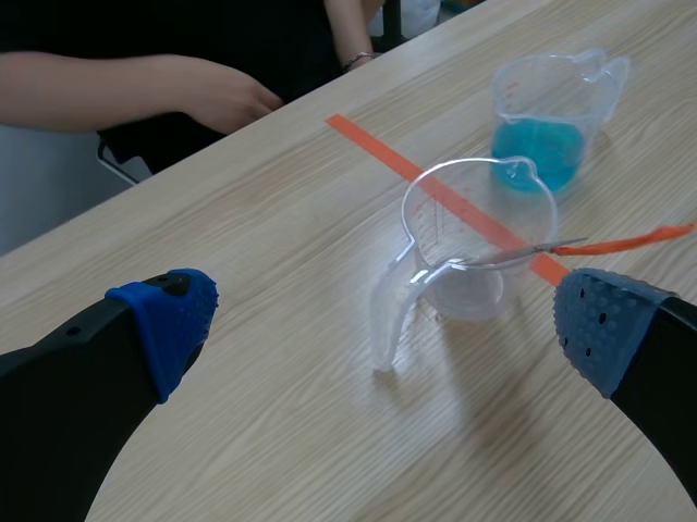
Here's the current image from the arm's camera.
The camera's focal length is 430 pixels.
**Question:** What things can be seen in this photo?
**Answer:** Two clear jugs, blue liquid, orange tape, a table, gripper fingers, a person

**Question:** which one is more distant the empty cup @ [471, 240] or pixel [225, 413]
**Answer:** The empty cup @ [471, 240].

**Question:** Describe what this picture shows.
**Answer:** Two black gripper fingers with blue tips reach over a light wood table with two clear plastic jugs, one holding blue liquid, and a strip of orange tape, while a person sits at the table's edge.

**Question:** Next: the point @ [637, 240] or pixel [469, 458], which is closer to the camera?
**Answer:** Pixel [469, 458].

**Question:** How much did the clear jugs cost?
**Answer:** I can't tell the price of the jugs from a photo.

